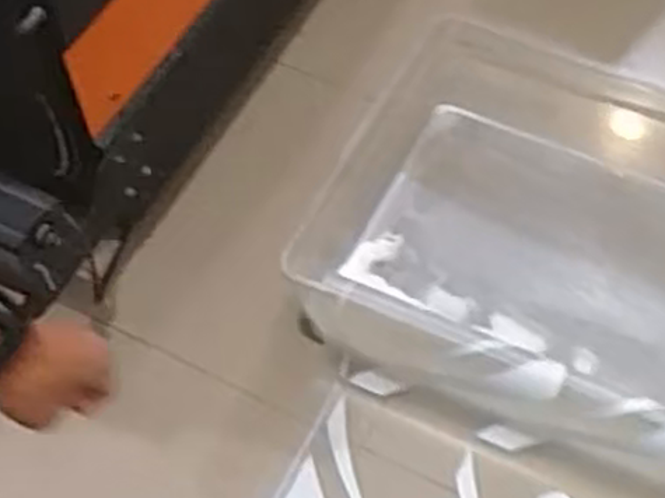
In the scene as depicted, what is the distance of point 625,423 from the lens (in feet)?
4.168

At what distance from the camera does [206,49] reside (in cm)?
162.7

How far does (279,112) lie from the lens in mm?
1914

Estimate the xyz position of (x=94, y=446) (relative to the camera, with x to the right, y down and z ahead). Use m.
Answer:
(-0.341, 0.286, 1.504)

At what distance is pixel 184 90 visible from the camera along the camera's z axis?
1.592m

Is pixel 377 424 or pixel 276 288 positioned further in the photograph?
pixel 276 288

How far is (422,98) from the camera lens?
1776mm

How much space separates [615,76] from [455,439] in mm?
677

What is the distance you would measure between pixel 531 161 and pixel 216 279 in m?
0.584

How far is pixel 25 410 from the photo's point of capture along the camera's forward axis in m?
0.749

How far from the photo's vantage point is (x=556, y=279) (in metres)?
1.640

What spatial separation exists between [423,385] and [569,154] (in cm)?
54.4

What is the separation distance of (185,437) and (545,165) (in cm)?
76.8

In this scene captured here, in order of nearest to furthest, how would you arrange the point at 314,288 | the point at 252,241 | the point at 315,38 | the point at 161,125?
the point at 314,288 < the point at 161,125 < the point at 252,241 < the point at 315,38

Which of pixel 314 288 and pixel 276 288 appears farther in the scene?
pixel 276 288

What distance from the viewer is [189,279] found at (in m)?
1.693

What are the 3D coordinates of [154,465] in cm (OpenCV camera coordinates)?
(-25.3, 31.1, 148.7)

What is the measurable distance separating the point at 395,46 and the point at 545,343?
27.51 inches

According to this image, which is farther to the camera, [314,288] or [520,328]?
[520,328]

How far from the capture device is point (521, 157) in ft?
5.811

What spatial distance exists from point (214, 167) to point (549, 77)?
61.8cm

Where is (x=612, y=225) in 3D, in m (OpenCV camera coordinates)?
(0.475, -0.039, 1.674)

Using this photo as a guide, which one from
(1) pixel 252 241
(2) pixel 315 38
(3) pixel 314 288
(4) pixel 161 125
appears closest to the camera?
(3) pixel 314 288
